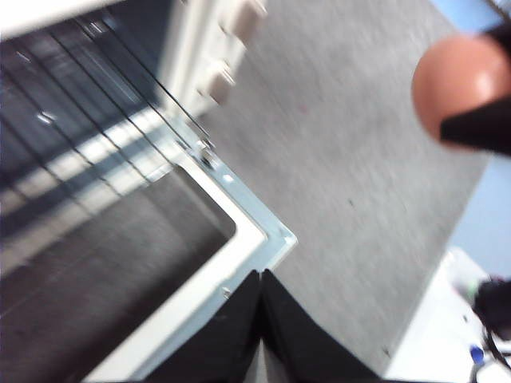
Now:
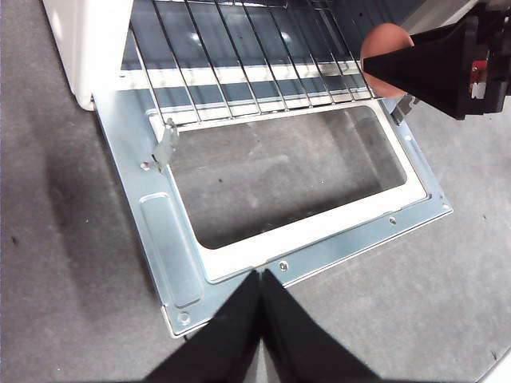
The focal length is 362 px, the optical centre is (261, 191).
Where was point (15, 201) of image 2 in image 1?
out of view
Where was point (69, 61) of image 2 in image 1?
out of view
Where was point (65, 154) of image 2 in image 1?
out of view
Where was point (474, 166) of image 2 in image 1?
[330, 152]
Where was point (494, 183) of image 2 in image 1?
[356, 160]
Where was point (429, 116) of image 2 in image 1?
[268, 120]
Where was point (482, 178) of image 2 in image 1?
[341, 161]
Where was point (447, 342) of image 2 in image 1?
hidden
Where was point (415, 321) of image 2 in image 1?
hidden
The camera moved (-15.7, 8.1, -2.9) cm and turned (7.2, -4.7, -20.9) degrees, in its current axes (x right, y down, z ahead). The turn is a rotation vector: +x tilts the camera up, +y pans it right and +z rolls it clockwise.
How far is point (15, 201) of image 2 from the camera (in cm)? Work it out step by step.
Same point in image 1: out of view, so can't triangulate
Depth by eye ≈ 23.2 cm
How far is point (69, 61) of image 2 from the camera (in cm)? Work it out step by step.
Same point in image 1: out of view, so can't triangulate
Depth by eye ≈ 22.8 cm
